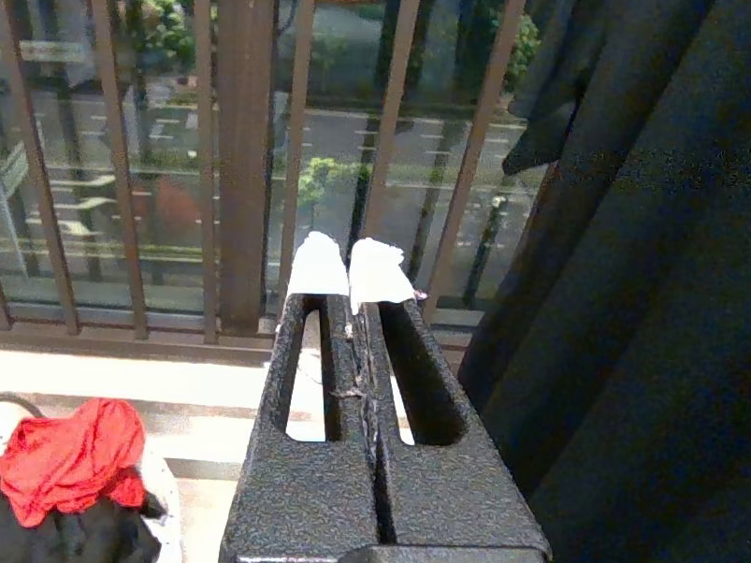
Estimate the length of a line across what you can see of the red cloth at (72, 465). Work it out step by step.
True span ≈ 14.0 cm
Opposite edges: (64, 418), (81, 511)
Span in pixels = √((81 − 64)² + (511 − 418)²) = 95 px
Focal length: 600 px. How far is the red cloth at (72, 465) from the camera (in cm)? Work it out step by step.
Distance from the camera = focal length × true span / span in pixels = 600 × 14.0 / 95 = 88.4 cm
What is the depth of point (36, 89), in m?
0.877
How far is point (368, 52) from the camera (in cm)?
80.5
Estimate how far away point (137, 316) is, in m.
1.152
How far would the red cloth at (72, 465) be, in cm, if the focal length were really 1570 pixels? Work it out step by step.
Distance from the camera = focal length × true span / span in pixels = 1570 × 14.0 / 95 = 231.4 cm
